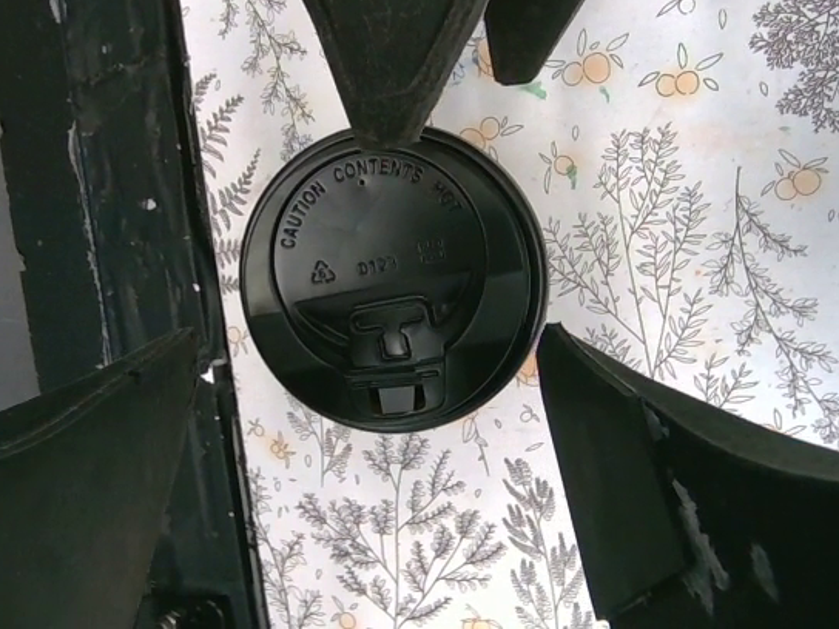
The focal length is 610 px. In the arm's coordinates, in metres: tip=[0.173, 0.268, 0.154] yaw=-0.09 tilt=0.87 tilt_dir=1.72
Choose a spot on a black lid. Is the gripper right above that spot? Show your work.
Black lid: at (395, 282)
Spot straight below the gripper: (385, 334)
Error right in the picture ≈ 0.002 m
Error up in the picture ≈ 0.014 m
Picture right, in the arm's axes = (cos(yaw), sin(yaw)) = (cos(-0.09), sin(-0.09)) = (0.996, -0.090)
Picture up, in the arm's axes = (-sin(yaw), cos(yaw)) = (0.090, 0.996)
Move = error right × picture right + error up × picture up = 0.002 × (0.996, -0.090) + 0.014 × (0.090, 0.996) = (0.003, 0.014) m
Goal = tip + move = (0.173, 0.268) + (0.003, 0.014) = (0.176, 0.282) m
Distance to move = √(0.003² + 0.014²) = 0.014 m
Lined up (within 0.02 m)? 0.014 < 0.02, so yes
